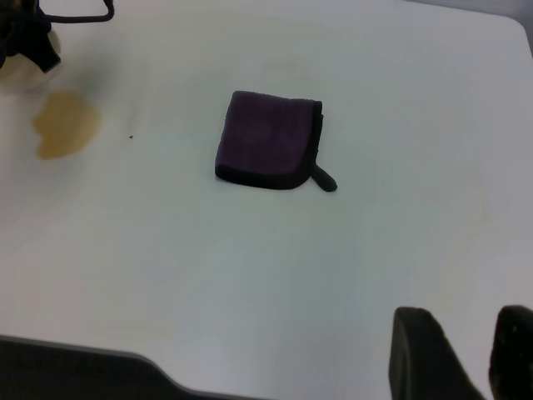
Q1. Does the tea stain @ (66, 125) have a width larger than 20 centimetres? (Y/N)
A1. N

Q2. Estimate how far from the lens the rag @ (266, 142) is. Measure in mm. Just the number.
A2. 578

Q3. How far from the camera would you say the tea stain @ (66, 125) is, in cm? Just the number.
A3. 59

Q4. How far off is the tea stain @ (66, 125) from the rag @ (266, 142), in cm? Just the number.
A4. 23

